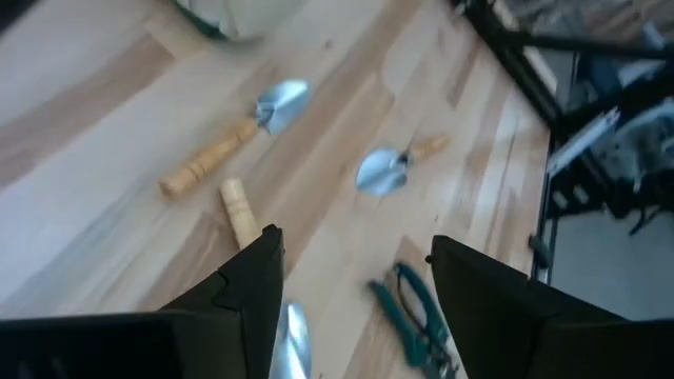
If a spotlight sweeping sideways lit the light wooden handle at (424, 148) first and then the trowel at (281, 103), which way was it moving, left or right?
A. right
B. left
B
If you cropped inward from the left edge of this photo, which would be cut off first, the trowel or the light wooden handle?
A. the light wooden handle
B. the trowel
B
